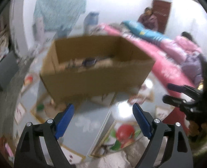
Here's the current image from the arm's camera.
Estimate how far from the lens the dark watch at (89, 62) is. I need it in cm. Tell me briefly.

In camera coordinates, the dark watch at (89, 62) has a depth of 32.1cm.

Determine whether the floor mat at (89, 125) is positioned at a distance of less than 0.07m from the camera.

No.

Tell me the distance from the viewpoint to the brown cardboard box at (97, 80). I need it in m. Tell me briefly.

The estimated depth of the brown cardboard box at (97, 80) from the camera is 0.184m.

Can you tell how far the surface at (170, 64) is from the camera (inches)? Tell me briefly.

In this image, the depth of the surface at (170, 64) is roughly 15.4in.

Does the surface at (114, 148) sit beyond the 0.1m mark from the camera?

Yes.

